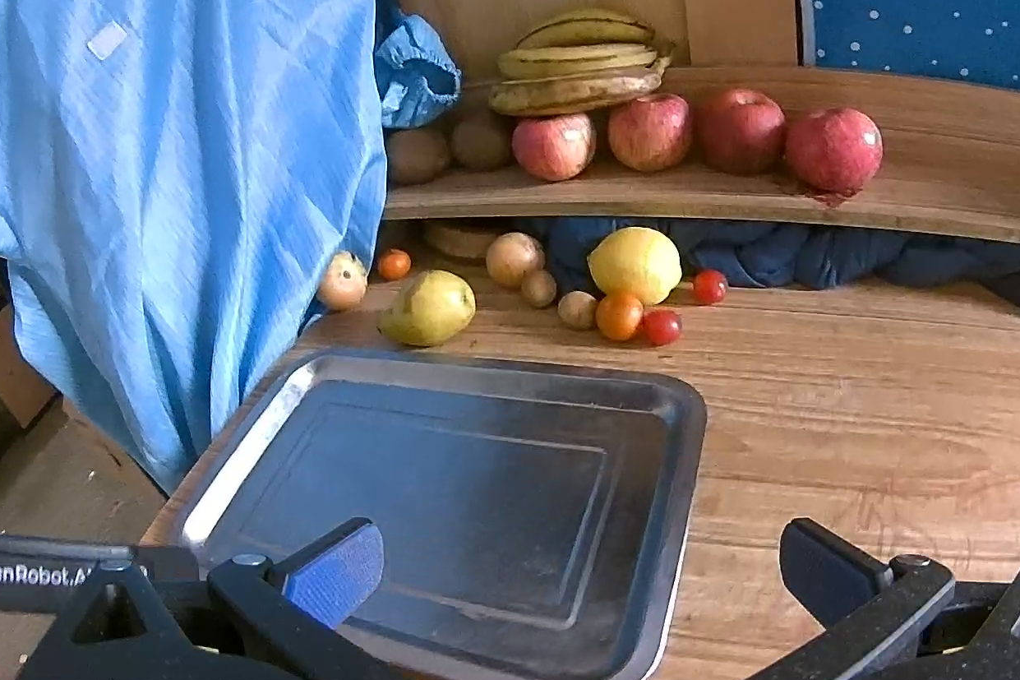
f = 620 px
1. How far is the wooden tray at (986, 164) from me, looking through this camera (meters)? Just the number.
0.387
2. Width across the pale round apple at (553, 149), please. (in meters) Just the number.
0.061
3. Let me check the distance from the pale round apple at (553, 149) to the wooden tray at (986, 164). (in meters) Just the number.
0.341
